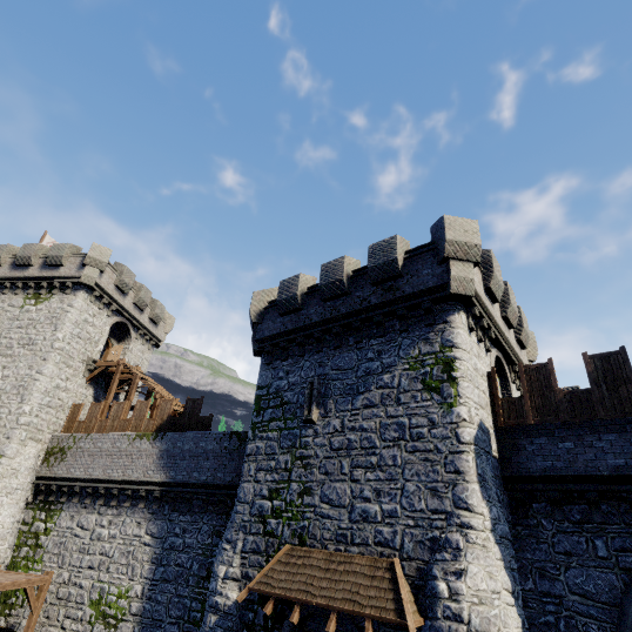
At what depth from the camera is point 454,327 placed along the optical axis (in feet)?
42.0

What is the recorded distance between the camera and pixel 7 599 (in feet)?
66.1

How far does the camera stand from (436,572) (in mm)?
9589

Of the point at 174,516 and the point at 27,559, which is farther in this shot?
the point at 27,559

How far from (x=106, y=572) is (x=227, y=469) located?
812cm

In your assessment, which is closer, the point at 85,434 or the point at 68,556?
the point at 68,556

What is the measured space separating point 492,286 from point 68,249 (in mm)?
28757

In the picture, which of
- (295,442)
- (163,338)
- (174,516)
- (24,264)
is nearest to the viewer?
(295,442)

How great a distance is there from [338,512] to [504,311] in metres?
10.9

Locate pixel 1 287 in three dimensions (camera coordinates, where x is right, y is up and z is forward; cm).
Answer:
(-2299, 201, 2851)

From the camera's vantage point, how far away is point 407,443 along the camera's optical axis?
39.0 ft

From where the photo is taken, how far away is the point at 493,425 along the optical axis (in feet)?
42.2

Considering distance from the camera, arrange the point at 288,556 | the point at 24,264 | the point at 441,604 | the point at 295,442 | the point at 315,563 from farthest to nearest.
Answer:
the point at 24,264
the point at 295,442
the point at 288,556
the point at 315,563
the point at 441,604

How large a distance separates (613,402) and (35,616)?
83.8 ft

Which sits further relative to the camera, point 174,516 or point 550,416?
point 174,516

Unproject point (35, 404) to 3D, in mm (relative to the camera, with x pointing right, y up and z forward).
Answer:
(-17122, -5520, 23451)

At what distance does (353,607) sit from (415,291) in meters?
9.98

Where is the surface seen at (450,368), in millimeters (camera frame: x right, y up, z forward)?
(4443, -1749, 12132)

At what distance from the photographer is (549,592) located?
1051 cm

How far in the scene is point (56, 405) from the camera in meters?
24.9

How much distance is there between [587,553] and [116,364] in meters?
28.3

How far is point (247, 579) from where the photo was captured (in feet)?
43.6

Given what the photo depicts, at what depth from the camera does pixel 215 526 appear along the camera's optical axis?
17590 millimetres
